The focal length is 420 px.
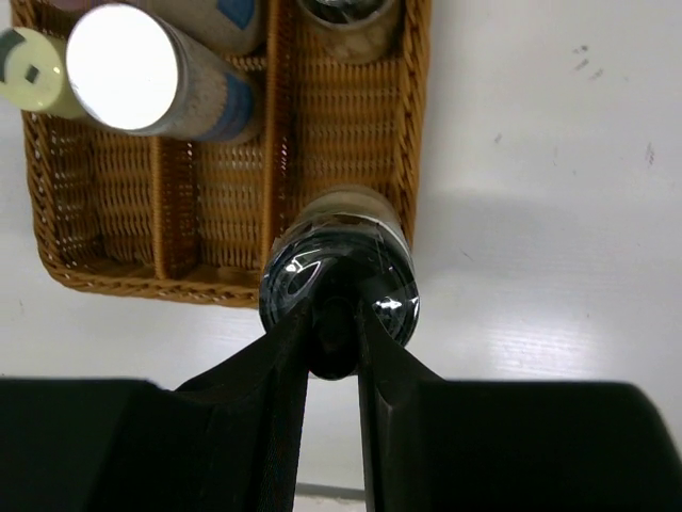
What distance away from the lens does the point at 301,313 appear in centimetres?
12.4

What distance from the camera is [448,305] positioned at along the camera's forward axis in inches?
14.49

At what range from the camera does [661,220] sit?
0.335 meters

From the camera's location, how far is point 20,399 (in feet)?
0.111

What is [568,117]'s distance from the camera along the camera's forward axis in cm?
32.7

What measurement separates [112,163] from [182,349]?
0.597 ft

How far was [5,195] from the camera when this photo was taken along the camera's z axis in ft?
1.276

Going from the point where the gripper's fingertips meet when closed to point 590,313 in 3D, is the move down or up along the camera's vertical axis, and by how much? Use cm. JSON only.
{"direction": "down", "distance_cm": 3.2}

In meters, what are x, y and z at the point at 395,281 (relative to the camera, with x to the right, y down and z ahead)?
(0.016, 0.010, 0.152)

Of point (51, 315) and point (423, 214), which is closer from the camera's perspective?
point (423, 214)

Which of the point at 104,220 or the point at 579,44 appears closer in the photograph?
the point at 579,44

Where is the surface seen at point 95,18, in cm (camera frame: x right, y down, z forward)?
(-12.1, -11.1, 19.6)

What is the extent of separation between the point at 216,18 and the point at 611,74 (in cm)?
29.0

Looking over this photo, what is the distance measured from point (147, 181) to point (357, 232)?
0.282 m

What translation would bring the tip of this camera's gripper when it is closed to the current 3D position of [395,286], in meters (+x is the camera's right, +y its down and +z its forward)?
(0.022, -0.007, 0.003)

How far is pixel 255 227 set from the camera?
0.364 metres

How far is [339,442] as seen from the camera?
0.407 metres

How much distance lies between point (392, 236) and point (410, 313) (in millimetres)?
31

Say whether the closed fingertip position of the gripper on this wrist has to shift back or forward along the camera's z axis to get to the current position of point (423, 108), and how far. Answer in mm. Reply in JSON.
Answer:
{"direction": "forward", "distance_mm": 131}

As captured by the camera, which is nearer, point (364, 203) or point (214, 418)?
point (214, 418)

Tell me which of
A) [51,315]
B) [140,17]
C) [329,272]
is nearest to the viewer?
[329,272]

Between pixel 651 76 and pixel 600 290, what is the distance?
0.563 ft

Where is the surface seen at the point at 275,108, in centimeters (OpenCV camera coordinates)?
(-5.3, -10.2, 29.3)

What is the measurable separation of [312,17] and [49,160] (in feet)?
0.768

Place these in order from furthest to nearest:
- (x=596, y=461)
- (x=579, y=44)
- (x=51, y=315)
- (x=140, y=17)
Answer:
(x=51, y=315) → (x=579, y=44) → (x=140, y=17) → (x=596, y=461)

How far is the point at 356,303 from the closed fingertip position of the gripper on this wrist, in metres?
0.012

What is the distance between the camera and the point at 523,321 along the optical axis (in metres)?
0.364
